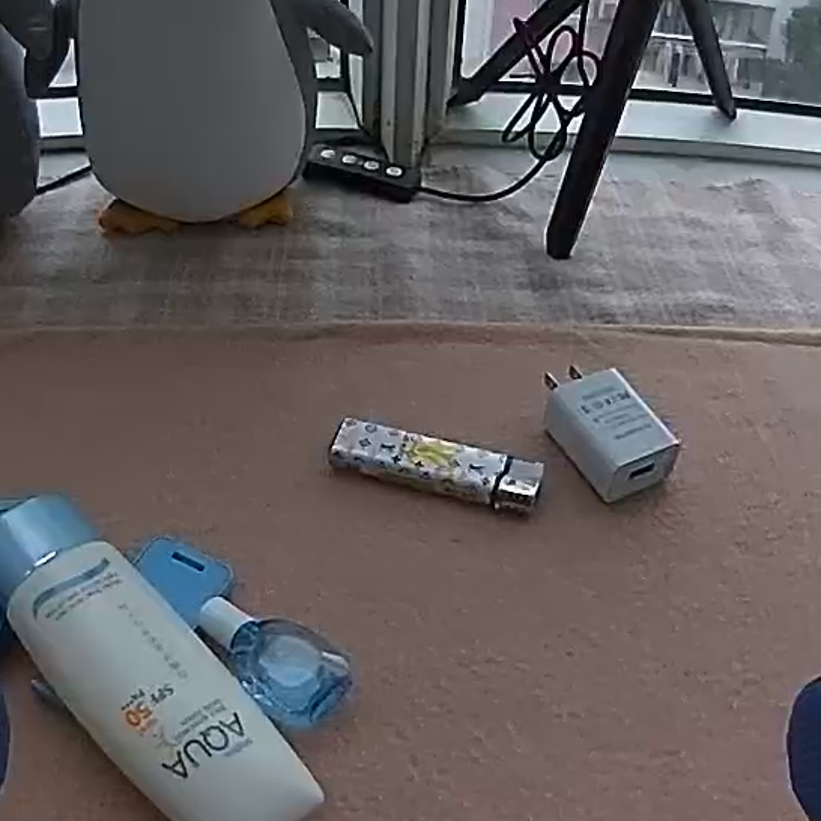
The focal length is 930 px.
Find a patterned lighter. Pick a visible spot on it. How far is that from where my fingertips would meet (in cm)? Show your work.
Where the fingertips would meet: pixel (402, 659), depth ≈ 12.9 cm
Patterned lighter: pixel (436, 465), depth ≈ 35.6 cm
Ahead = object depth - fingertip depth = 35.6 - 12.9 = 22.7 cm
Right of the fingertips ≈ 1.5 cm
Down from the fingertips ≈ -1.3 cm
Straight-line distance = √(ahead² + right² + down²) = √(22.7² + 1.5² + (-1.3)²) = 22.8 cm
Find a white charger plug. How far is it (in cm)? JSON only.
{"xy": [609, 435], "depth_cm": 35.2}
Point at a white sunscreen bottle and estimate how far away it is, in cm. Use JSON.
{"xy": [151, 683], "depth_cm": 26.1}
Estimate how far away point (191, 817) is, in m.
0.241
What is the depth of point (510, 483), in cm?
35.0
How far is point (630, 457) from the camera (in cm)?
34.5
